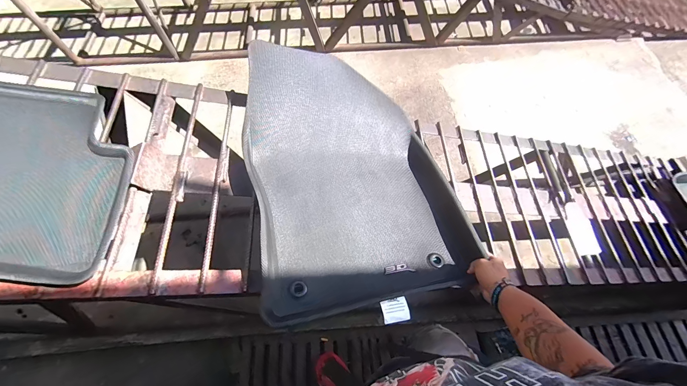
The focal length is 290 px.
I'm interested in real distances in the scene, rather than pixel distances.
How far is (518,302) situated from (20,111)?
1146mm

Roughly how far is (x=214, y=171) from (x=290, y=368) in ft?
3.159

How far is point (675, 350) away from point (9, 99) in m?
2.555

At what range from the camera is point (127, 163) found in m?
0.659

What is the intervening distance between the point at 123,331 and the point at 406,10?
272.4cm

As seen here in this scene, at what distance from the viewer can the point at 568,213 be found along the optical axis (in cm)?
107.9

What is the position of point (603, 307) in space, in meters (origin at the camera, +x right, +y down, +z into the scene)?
(1.212, 0.531, 1.370)

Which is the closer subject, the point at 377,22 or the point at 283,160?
the point at 283,160

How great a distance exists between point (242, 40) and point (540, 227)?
2.316 m

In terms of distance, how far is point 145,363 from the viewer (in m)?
1.278

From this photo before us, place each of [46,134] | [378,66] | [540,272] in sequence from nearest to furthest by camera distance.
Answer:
[46,134]
[540,272]
[378,66]

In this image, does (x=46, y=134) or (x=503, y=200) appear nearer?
(x=46, y=134)

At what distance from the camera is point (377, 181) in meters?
0.856

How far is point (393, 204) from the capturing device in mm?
826

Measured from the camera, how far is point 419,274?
71.1 centimetres

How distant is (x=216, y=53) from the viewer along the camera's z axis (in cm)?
213.1

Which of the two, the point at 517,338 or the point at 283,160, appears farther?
the point at 283,160

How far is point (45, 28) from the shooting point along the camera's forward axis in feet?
6.214

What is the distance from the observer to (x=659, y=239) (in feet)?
4.064

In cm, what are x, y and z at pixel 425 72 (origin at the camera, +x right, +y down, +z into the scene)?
(56.4, -82.4, 202.0)

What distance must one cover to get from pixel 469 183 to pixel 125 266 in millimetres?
968

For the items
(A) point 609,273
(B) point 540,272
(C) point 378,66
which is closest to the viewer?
(B) point 540,272

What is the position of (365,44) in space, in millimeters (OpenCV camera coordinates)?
(162, -1073, 2132)
